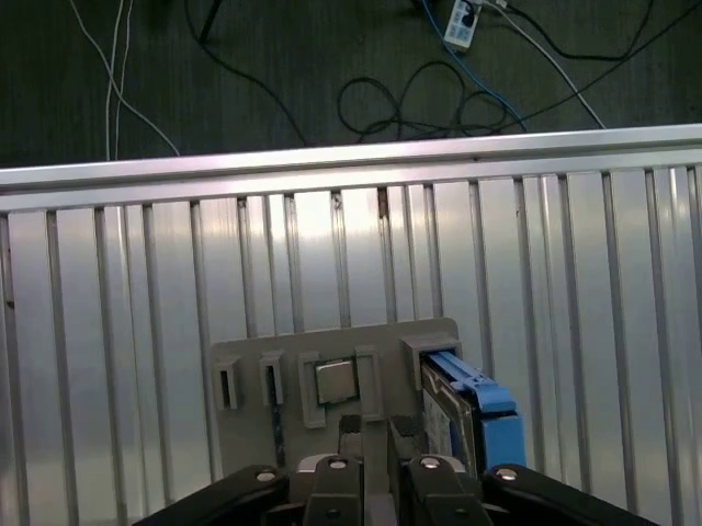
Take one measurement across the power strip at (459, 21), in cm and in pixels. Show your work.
Actual size ≈ 7.4 cm
Endpoints: (450, 18), (475, 26)
Size in the image = sqrt((475 - 450)^2 + (26 - 18)^2) = 26 px
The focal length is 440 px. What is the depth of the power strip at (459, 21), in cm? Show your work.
Depth = focal length * actual size / size in the image = 440 * 7.4 / 26 = 125.2 cm
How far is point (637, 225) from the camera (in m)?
0.38
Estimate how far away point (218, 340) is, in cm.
36.7
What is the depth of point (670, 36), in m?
1.27
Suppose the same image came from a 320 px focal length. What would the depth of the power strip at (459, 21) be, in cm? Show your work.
Depth = focal length * actual size / size in the image = 320 * 7.4 / 26 = 91.1 cm
